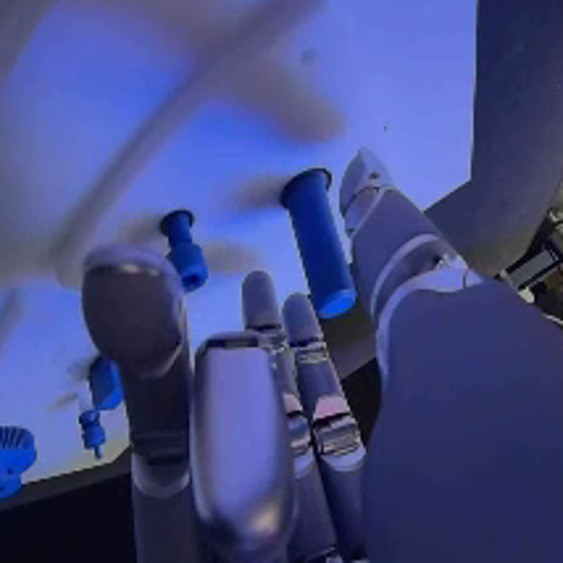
I'm trying to tell which is farther from the camera, the small blue peg at <180, 243> or point <282, 48>.
Answer: The small blue peg at <180, 243>
Does point <385, 64> lie beyond 0.07 metres of the camera? True or false?
Answer: True
Can you tell how far point <256, 114> is from the camera? In meters, please.
Answer: Approximately 0.107 metres
Is point <235, 182> at a shallower depth than point <235, 269>? True or false?
Answer: True
What distance separates point <264, 51> from the camera? In meters, please.
Answer: Approximately 0.092 metres
Report the depth value at point <180, 74>. In meters, please.
Answer: Approximately 0.090 metres
